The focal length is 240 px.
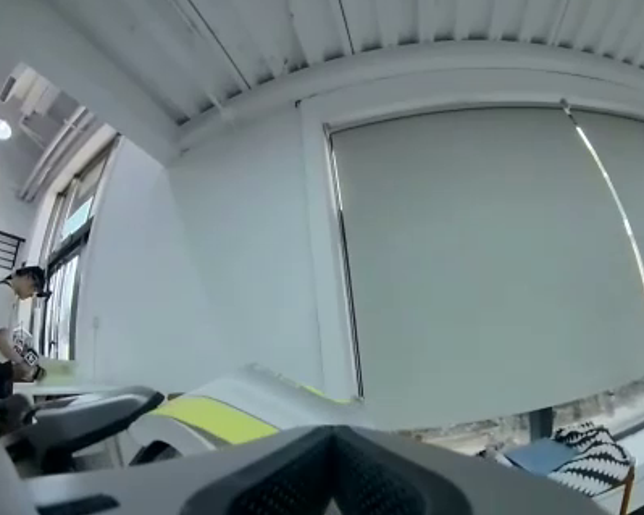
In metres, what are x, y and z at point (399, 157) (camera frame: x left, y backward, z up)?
(-0.422, -1.324, 0.569)

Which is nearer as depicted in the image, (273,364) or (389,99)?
(273,364)

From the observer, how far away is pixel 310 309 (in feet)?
3.254

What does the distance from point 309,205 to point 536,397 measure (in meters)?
1.363

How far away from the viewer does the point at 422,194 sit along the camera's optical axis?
1210 mm

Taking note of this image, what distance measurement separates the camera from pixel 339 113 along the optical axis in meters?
1.403

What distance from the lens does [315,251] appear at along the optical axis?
3.492ft

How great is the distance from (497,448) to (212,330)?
1.257m

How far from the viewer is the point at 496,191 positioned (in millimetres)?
1095

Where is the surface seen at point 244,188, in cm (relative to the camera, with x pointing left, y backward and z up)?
(42.7, -134.6, 39.3)

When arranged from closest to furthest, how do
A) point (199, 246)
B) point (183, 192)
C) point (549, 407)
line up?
point (549, 407), point (199, 246), point (183, 192)

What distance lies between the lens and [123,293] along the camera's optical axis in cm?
143.7

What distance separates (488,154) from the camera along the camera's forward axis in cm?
117.5

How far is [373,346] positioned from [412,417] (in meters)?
0.368

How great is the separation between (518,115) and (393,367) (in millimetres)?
1678

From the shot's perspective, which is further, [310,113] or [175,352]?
[310,113]

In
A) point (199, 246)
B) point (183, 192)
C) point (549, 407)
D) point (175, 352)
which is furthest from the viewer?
point (183, 192)

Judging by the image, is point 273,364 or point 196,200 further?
point 196,200

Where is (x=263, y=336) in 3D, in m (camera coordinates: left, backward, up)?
(0.257, -1.008, -0.338)

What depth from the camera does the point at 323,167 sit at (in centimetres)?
123.2

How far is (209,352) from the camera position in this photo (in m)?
1.061

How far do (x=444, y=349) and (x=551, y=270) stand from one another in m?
0.651

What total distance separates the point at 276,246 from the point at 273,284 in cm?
18.7
